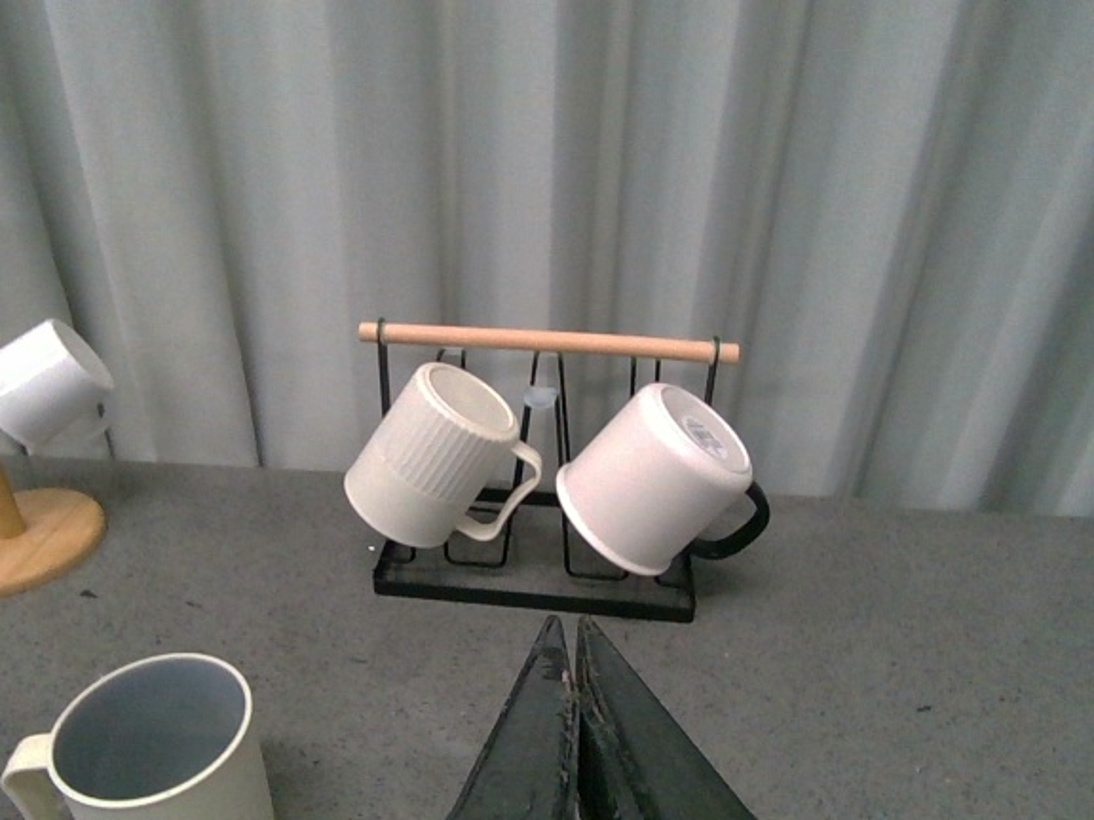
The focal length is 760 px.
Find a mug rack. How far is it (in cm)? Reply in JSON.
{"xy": [538, 564], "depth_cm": 56.9}
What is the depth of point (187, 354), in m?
0.64
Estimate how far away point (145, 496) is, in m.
0.65
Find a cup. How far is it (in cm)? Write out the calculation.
Location: (150, 758)
Edges: (24, 815), (263, 769)
Size in pixels = √((263 - 24)² + (815 - 769)²) = 243 px
True size ≈ 10.6 cm
Depth = focal length × true size / size in pixels = 760 × 10.6 / 243 = 33.2 cm
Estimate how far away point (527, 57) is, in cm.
50.7
